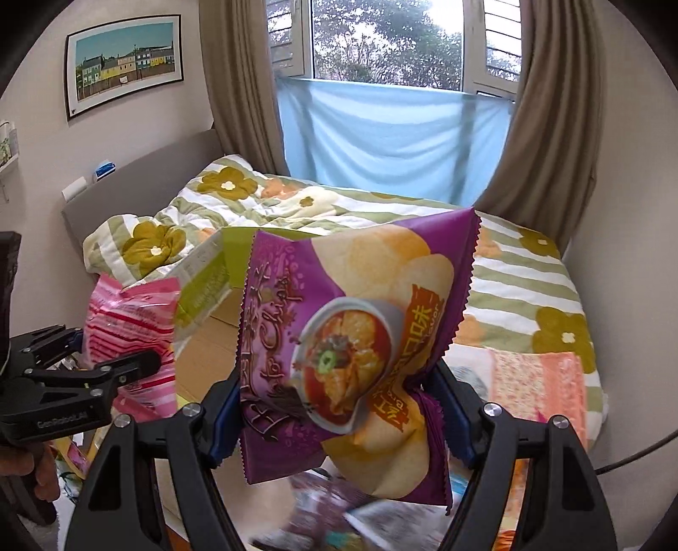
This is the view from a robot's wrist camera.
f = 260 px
Prompt: Could you check which is nearer to the camera, the spot at (196, 200) or the spot at (134, 355)?
Options: the spot at (196, 200) | the spot at (134, 355)
Response: the spot at (134, 355)

Prompt: Could you check which is nearer to the camera, the spot at (318, 148) or the spot at (343, 399)?
Options: the spot at (318, 148) | the spot at (343, 399)
Response: the spot at (343, 399)

Prompt: Could you check which is nearer to the camera, the spot at (211, 418) or the spot at (495, 108)?
Options: the spot at (495, 108) | the spot at (211, 418)
Response: the spot at (211, 418)

Prompt: I'd like the distance from the camera to the spot at (244, 134).
Options: 0.650 m | 1.306 m
Response: 1.306 m

Prompt: Now find how far the spot at (196, 200) is from the spot at (211, 418).
Options: 2.281 m | 1.212 m
Response: 1.212 m

Prompt: How far is the spot at (134, 355) to the spot at (343, 399)?
Options: 1.427 m | 0.668 m | 0.146 m | 0.313 m
Response: 0.146 m

Prompt: Estimate the distance that separates the spot at (244, 134) and the spot at (318, 148).
Options: 0.818 m | 1.406 m | 0.476 m | 0.277 m
Response: 0.476 m

